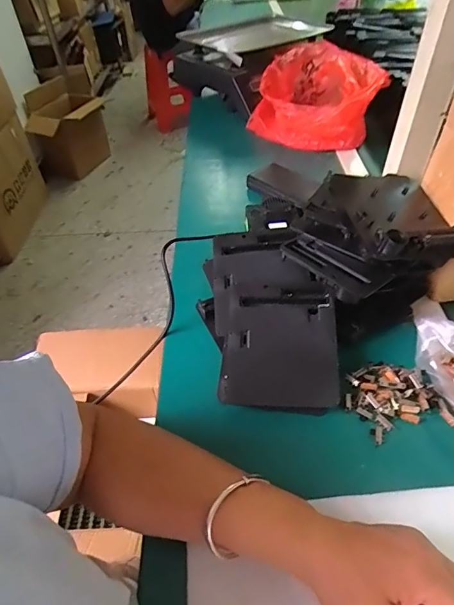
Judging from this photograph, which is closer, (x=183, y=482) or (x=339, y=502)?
(x=183, y=482)

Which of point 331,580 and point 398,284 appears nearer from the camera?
point 331,580

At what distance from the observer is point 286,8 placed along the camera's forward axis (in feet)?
7.59

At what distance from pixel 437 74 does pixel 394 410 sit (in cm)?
38.2

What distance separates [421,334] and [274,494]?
24.0 centimetres

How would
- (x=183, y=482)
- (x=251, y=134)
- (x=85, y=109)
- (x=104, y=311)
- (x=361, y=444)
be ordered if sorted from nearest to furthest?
(x=183, y=482) → (x=361, y=444) → (x=251, y=134) → (x=104, y=311) → (x=85, y=109)

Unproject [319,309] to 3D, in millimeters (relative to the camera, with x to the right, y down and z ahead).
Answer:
(101, 7, 441)

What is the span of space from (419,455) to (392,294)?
186mm

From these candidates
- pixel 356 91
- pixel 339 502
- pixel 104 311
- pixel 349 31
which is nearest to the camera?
pixel 339 502

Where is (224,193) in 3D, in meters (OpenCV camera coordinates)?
(-0.004, -0.198, 0.737)

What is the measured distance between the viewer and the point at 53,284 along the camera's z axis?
1.64 metres

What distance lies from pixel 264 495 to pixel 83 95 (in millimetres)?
2326

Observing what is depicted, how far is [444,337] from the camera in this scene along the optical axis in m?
0.42

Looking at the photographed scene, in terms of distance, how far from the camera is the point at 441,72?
0.46 m

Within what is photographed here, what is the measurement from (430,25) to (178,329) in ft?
1.46

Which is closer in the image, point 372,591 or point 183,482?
point 372,591

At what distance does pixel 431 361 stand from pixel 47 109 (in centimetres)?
243.7

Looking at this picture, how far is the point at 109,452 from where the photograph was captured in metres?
0.32

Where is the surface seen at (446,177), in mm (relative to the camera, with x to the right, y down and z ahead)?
(249, -142, 461)

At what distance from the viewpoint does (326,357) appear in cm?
41.7

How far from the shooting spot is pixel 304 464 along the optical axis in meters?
0.39

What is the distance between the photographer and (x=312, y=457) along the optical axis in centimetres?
39.1

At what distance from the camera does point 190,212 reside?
0.71 m
